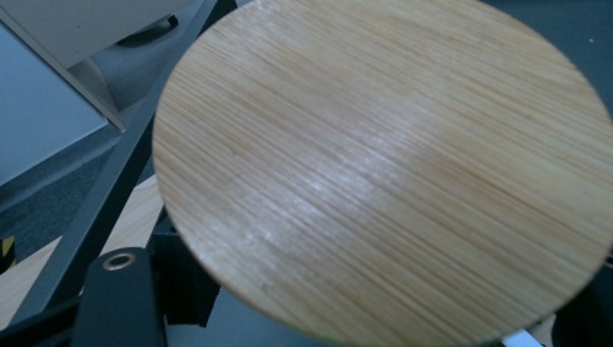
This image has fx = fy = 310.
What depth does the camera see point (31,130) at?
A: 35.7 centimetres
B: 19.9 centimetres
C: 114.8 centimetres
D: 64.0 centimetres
C
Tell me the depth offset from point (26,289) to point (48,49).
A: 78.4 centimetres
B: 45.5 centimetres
A
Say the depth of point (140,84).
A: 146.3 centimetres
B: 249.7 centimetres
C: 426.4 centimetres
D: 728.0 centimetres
A
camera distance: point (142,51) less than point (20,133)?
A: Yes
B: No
B
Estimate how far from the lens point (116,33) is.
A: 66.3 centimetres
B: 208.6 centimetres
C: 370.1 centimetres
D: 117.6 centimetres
D
